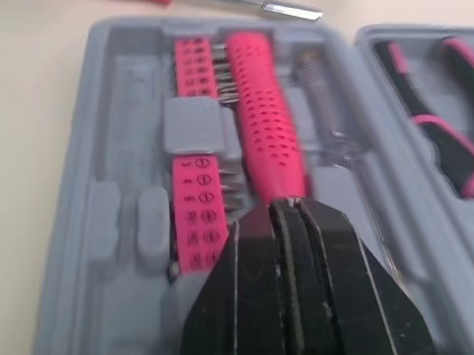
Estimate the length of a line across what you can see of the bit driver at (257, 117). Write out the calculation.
Actual size ≈ 2.1 cm
Edges: (238, 122), (289, 110)
Size in the image = √((289 - 238)² + (122 - 110)²) = 52 px
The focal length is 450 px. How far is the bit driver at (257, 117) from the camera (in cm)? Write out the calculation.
Depth = focal length · actual size / size in the image = 450 · 2.1 / 52 = 18.2 cm
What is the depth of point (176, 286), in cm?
12.9
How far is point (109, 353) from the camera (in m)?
0.121
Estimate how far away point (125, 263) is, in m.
0.139
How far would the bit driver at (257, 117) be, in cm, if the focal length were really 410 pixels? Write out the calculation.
Depth = focal length · actual size / size in the image = 410 · 2.1 / 52 = 16.6 cm
